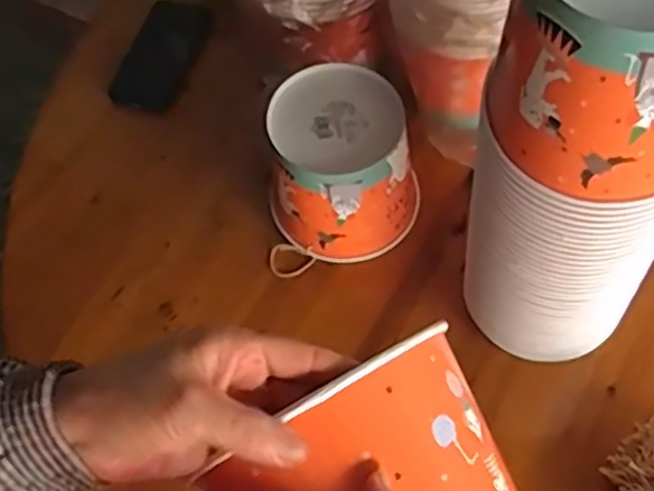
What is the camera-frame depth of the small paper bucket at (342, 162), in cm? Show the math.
Opposite edges: (342, 64), (342, 264)
Physical size across the view ≈ 20.6 cm
Size in pixels = 264 − 64 = 200 px
Focal length ≈ 740 px
Distance = focal length × physical size / size in pixels = 740 × 20.6 / 200 = 76.2 cm
